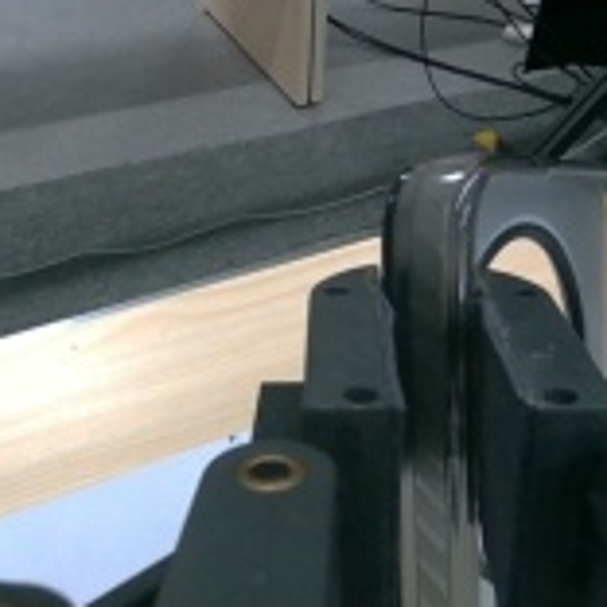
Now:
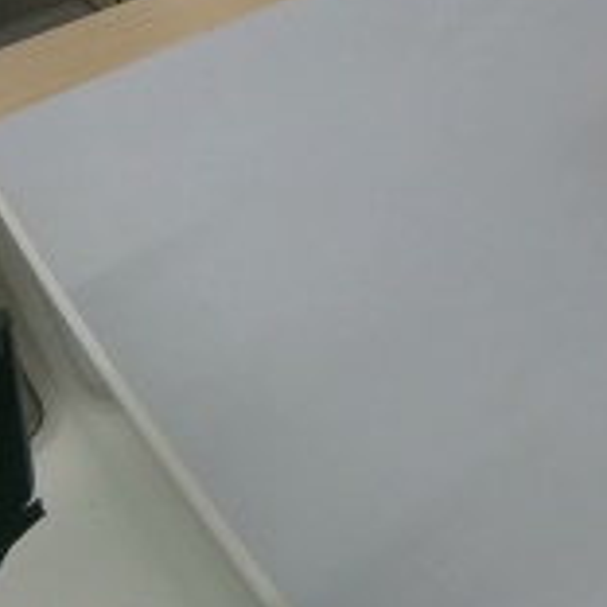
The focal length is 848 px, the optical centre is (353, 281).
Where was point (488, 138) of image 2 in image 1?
out of view
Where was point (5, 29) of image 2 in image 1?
[193, 98]
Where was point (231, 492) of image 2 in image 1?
out of view
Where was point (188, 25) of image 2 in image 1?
hidden
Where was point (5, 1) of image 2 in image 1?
[196, 71]
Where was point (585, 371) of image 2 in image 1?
out of view
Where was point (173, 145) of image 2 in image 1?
out of view
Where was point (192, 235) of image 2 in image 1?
out of view
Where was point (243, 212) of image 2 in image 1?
out of view
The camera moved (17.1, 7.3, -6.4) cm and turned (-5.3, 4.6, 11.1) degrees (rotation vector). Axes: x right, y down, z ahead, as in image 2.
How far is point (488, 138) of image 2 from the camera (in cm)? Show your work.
In image 1: out of view, so can't triangulate
Depth ≈ 37.4 cm
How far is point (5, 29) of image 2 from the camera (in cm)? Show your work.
In image 1: (193, 98)
Lens distortion: small
With the camera's turn undone = (193, 98) rotated by (5.3, -4.6, -11.1) degrees = (75, 53)
Shift in x = 75 - 5 = 70 px
Pixels from centre = 75 - 353 = -278 px
Depth = (focal length × move right - pixels from centre × move ahead) / shift = (848 × 17.1 - (-278) × (-6.4)) / 70 = (14500.8 - 1779.2) / 70 = 12721.6 / 70 = 181.7 cm
